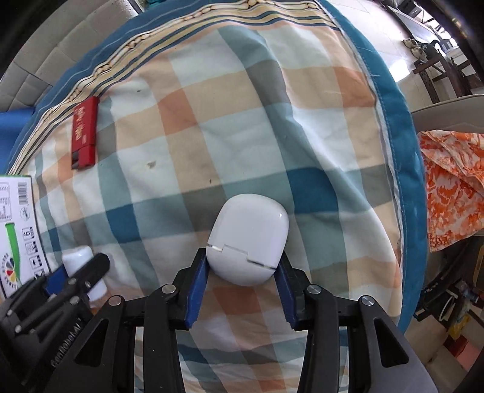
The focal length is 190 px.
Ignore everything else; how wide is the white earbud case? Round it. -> 4 cm
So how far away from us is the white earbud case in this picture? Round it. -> 10 cm
